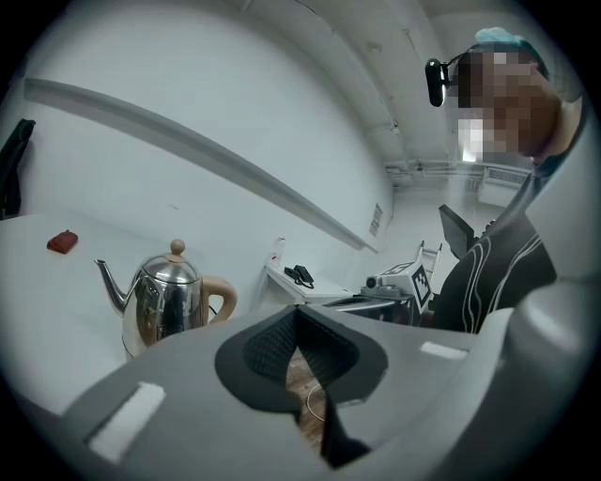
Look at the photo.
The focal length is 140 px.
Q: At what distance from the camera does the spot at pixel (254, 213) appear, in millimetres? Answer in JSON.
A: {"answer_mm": 1144}
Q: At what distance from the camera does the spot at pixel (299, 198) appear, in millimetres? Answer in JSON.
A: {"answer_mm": 1336}
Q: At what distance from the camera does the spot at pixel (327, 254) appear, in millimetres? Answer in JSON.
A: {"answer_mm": 1846}
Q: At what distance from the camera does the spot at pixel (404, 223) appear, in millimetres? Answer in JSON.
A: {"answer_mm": 2611}
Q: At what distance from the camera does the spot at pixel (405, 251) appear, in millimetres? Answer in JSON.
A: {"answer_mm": 2467}
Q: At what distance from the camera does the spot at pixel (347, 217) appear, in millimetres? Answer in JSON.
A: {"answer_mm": 1753}
